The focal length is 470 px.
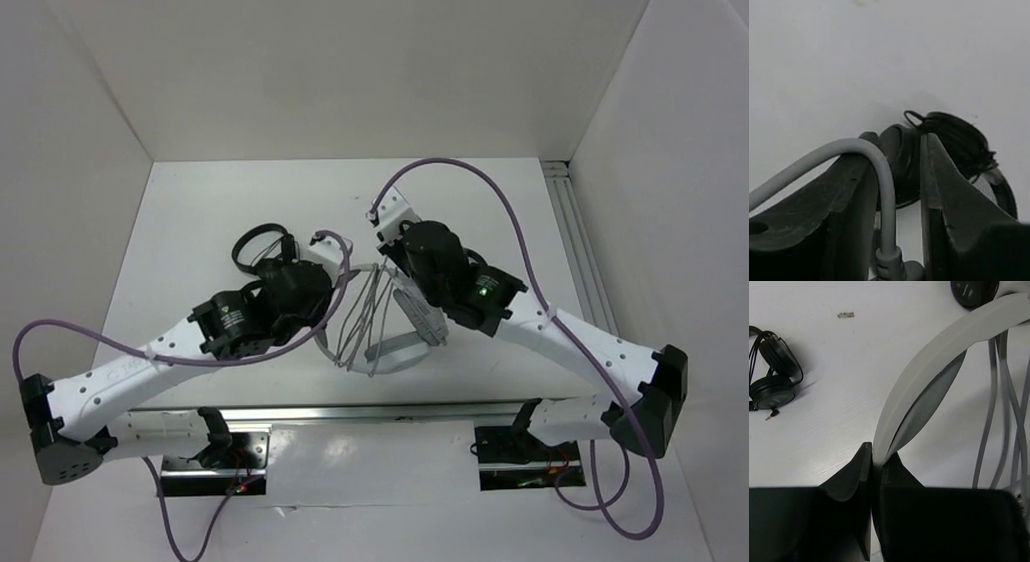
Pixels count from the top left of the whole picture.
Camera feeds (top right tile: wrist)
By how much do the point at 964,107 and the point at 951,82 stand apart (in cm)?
3.0

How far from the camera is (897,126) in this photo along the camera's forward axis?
1.366ft

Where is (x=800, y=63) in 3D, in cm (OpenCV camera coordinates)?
(-8.4, -7.3, 43.8)

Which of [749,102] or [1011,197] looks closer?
[749,102]

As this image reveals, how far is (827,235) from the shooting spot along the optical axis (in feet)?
0.250

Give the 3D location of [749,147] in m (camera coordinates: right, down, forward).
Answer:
(-0.119, 0.005, 0.409)

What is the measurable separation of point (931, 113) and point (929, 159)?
1.072ft

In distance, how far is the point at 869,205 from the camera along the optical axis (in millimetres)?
117

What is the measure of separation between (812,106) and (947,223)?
1.210 feet

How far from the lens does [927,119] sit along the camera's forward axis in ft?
1.433

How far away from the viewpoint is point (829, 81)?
1.464ft

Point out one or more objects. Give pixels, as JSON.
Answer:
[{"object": "cable", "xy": [794, 167]}]

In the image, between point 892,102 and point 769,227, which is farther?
point 892,102

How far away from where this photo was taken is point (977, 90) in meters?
0.511

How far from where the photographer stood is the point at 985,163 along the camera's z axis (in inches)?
16.93

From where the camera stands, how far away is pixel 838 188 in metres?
0.098

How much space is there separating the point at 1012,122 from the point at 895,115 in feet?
0.473

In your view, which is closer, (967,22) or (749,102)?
(749,102)
